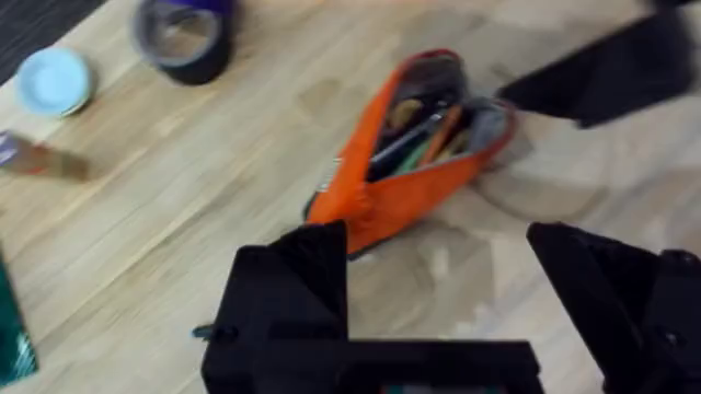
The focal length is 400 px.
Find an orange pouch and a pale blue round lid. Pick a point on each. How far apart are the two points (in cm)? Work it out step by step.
Orange pouch: at (378, 206), depth ≈ 35.2 cm
Pale blue round lid: at (55, 72), depth ≈ 45.0 cm
Difference in the image plane ≈ 38.7 cm
Depth difference = 45.0 − 35.2 = 9.8 cm
Distance = √(difference in the image plane² + depth difference²) = √(38.7² + 9.8²) = 39.9 cm
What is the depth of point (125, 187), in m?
0.443
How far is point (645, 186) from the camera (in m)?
0.420
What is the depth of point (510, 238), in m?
0.419
